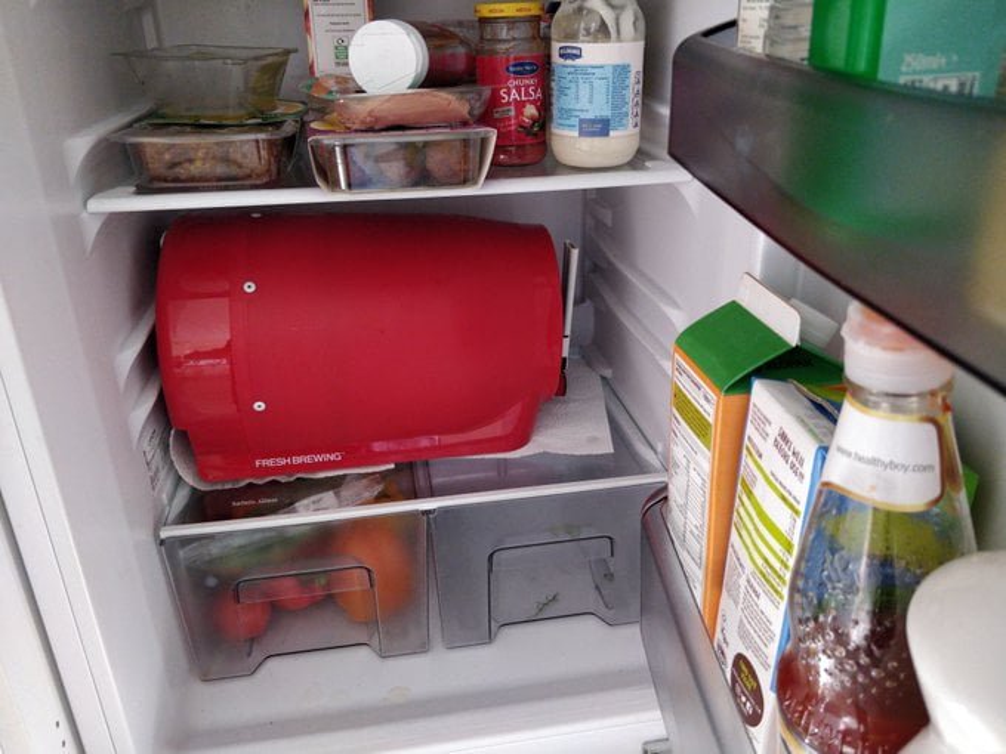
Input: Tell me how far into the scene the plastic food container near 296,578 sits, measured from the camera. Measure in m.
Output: 0.985
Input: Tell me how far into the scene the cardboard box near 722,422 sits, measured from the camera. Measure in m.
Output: 0.716
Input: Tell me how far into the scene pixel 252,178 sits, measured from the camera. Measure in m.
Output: 0.868
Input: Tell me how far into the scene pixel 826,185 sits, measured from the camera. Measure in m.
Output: 0.541
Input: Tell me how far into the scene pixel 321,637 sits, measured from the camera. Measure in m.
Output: 1.013
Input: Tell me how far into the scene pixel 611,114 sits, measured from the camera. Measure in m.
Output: 0.867
